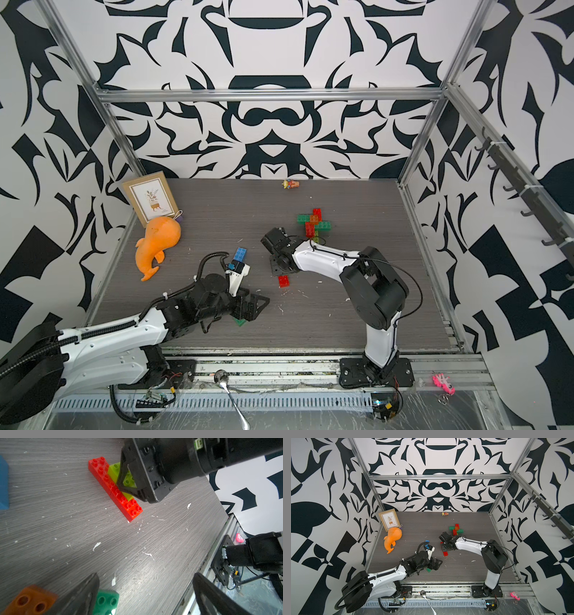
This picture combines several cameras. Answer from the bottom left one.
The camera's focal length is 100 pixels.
**Question:** Which gripper-frame move puts the fingers right at the orange brick at (30, 600)? A rough figure will do.
**Answer:** That's 11 cm to the left, 2 cm down and 1 cm back.

**Question:** Along the gripper's axis, how far is the dark green brick at (107, 600) ahead of the jaws? A rough figure will do.
**Answer:** 1 cm ahead.

**Question:** Relative to my fingertips, how far to the side is the dark green brick at (107, 600)? A rough figure will do.
**Answer:** 5 cm to the left, approximately.

**Question:** Do the fingers need to come up or go down in the wrist cam's view to aim at the dark green brick at (107, 600)?
**Answer:** Head down to aim at the dark green brick at (107, 600).

